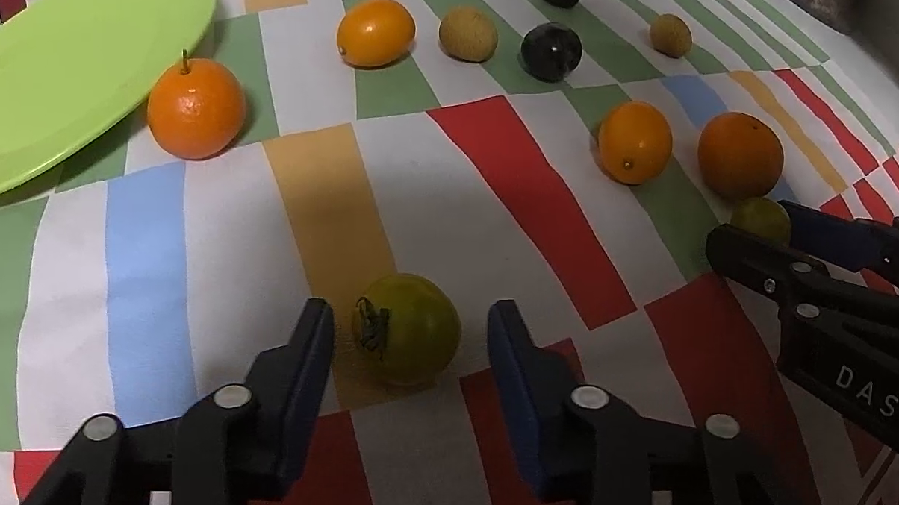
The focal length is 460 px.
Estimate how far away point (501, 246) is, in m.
0.151
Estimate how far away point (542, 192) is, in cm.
16.7
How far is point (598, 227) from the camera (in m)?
0.157
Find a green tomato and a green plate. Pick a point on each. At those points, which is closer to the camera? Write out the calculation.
Green tomato: at (407, 327), depth: about 10.8 cm
Green plate: at (41, 105), depth: about 18.5 cm
Depths: 10.8 < 18.5
Answer: green tomato
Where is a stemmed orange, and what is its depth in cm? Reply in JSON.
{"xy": [196, 109], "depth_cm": 15.2}
